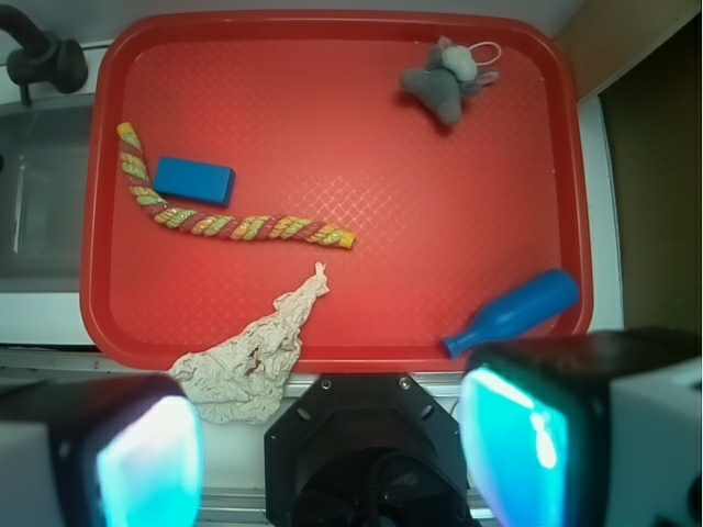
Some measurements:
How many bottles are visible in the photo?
One bottle.
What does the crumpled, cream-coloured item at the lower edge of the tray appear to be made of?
It appears to be made of a thin, lacy fabric.
Give me the range from the camera to the surface at x=354, y=337. A rough figure will do. Don't use digits.
Thirty centimetres.
Tell me the distance from the viewpoint to the gray animal at pixel x=445, y=83. A rough figure will do. Don't use digits.
Twenty-nine centimetres.
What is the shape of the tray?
The tray is rectangular with rounded corners.
